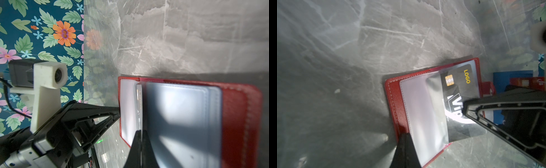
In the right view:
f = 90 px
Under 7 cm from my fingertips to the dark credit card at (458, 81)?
no
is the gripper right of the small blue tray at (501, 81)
no
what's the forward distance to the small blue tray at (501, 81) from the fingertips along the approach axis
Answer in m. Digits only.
0.112
